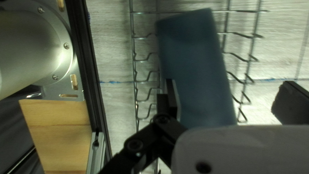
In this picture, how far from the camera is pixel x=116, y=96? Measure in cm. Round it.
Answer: 30
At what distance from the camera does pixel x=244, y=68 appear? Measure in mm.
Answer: 271
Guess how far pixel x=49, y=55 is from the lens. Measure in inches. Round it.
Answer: 9
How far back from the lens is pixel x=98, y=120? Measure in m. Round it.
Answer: 0.31
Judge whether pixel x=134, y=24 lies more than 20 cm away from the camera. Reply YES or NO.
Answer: YES
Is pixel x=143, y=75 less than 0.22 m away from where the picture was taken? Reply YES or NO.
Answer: NO
